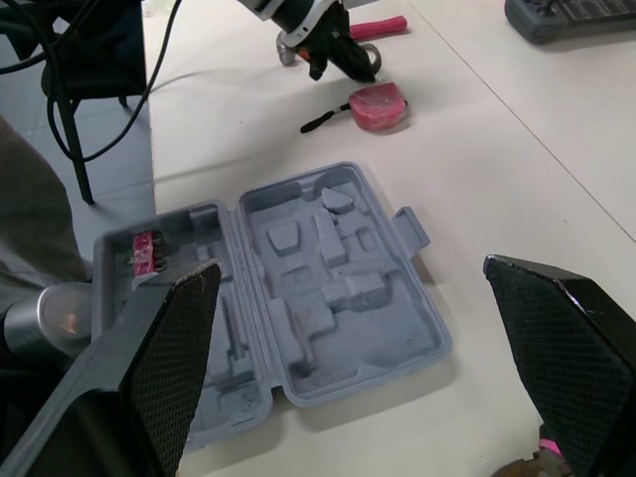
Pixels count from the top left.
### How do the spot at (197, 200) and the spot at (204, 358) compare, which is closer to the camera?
spot at (204, 358)

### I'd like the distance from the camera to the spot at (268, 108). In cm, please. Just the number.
45.4

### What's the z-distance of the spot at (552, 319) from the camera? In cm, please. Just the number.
7.5

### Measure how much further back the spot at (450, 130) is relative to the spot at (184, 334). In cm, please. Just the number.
33.5

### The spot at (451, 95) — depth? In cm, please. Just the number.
44.2

